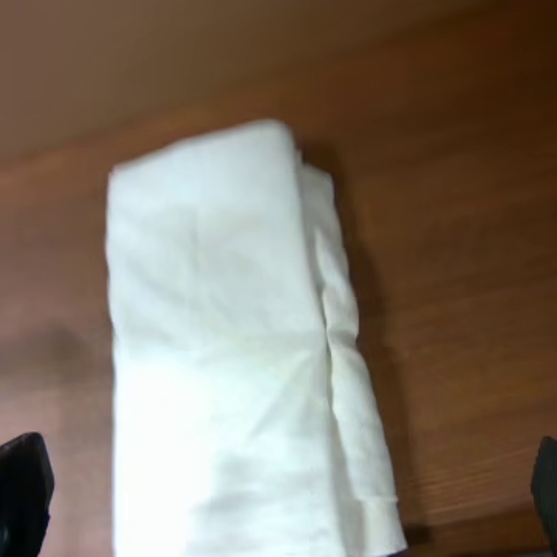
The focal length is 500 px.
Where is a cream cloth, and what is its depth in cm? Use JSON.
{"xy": [252, 469], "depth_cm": 29.9}
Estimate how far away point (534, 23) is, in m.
0.424
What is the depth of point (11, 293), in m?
0.424
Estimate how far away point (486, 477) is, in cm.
31.2
